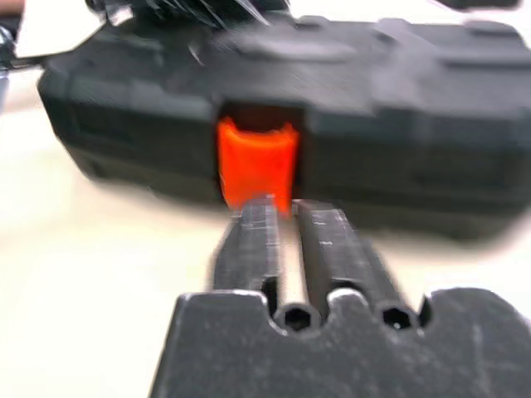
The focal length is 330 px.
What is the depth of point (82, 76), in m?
0.155
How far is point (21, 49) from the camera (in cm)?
35.6
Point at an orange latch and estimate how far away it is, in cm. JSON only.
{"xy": [257, 161], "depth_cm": 12.7}
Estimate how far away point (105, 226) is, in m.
0.167
